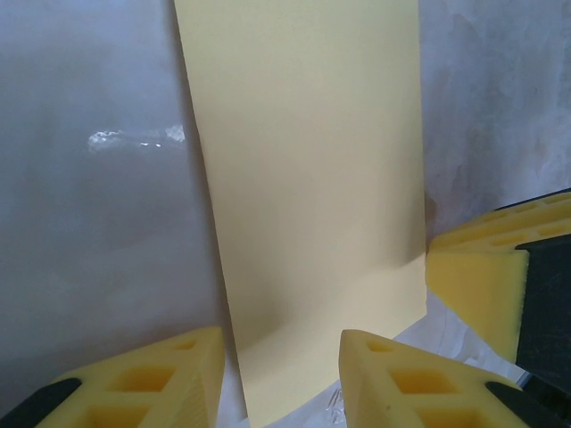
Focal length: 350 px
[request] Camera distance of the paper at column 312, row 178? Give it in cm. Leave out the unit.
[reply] 11.0
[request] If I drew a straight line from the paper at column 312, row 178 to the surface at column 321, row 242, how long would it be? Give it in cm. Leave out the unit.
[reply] 2.2
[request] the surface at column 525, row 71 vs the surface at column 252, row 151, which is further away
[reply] surface at column 525, row 71
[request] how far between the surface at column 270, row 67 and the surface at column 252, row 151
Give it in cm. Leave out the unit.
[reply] 2.3
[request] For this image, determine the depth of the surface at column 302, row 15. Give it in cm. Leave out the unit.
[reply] 9.9
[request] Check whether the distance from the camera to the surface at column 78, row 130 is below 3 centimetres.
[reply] nope
